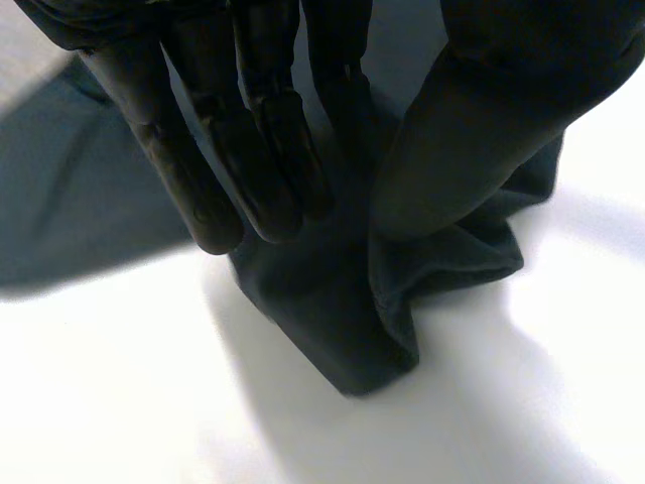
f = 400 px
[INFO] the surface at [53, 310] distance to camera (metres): 0.459
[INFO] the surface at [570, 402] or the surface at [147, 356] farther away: surface at [147, 356]
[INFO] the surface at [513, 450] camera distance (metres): 0.335
